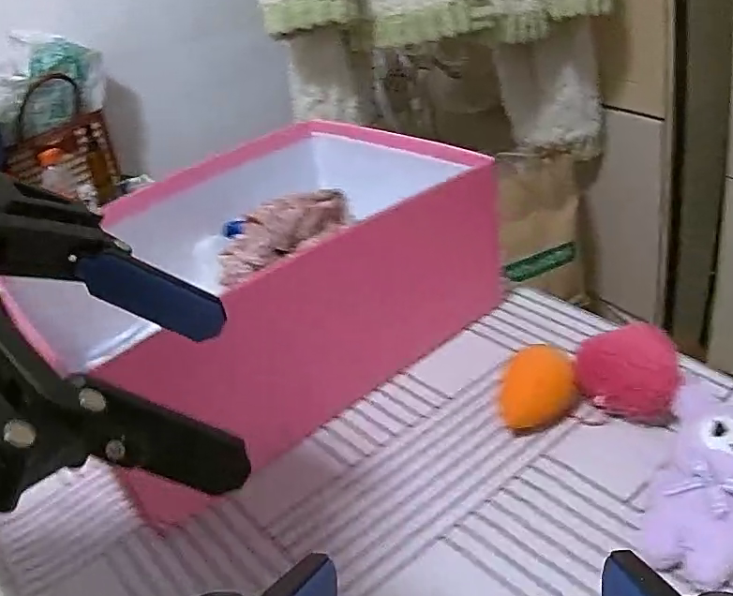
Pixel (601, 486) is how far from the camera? 32.7 cm
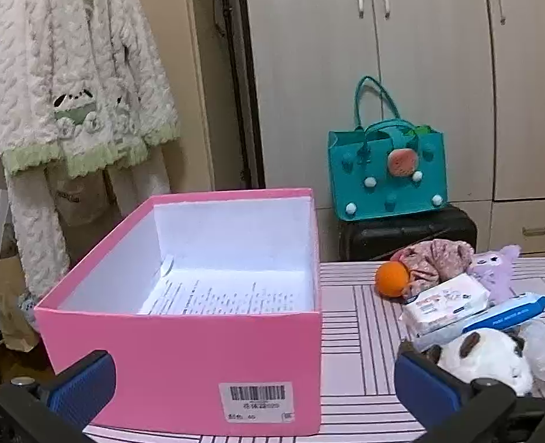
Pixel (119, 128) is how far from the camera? 103.9 cm
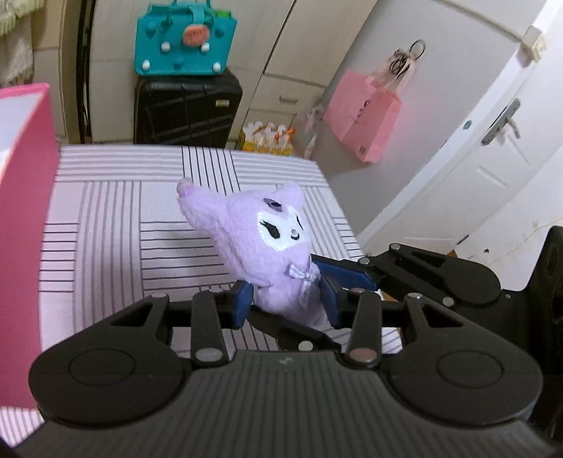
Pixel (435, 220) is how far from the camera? 108.3 cm
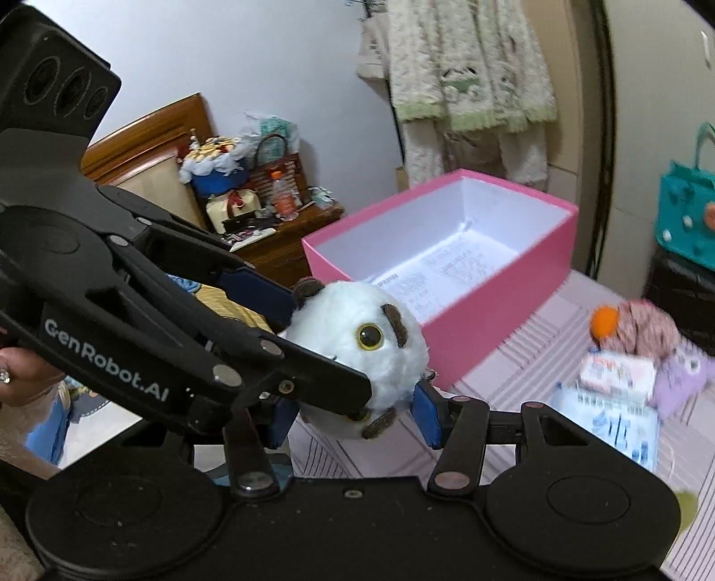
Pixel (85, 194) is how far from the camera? 9.8 cm
